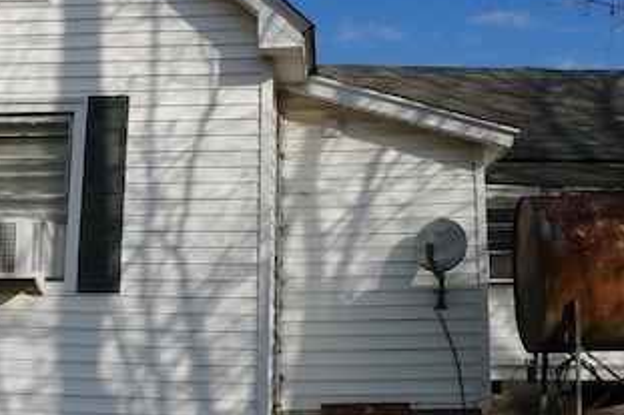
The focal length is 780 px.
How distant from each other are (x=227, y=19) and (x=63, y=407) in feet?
13.6

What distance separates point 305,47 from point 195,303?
2.77m

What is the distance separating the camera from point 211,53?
785 cm

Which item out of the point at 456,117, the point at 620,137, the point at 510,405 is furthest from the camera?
the point at 620,137

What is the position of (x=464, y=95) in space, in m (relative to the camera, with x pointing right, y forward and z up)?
(3.01, 15.28, 2.22)

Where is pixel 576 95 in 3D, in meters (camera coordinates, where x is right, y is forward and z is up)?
(5.46, 16.02, 2.33)

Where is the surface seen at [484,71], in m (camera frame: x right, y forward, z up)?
(3.85, 17.30, 3.06)

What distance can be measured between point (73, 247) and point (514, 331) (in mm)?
6900

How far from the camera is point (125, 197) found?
25.1ft

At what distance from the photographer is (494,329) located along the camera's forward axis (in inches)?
461

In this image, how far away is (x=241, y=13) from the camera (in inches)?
310

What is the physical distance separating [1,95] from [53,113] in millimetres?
589

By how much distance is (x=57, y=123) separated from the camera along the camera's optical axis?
7902 millimetres

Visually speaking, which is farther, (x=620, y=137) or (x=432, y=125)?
(x=620, y=137)

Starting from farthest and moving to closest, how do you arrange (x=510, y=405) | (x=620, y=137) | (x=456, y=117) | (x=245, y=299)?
(x=620, y=137) > (x=510, y=405) > (x=456, y=117) > (x=245, y=299)

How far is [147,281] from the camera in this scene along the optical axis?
296 inches

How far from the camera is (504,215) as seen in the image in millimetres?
12038

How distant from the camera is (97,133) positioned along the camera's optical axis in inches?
303

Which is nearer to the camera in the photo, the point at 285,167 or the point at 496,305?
the point at 285,167

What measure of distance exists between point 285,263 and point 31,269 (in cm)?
300

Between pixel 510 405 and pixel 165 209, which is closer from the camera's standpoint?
pixel 165 209

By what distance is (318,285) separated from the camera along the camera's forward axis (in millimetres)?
9061

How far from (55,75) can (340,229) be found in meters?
3.62
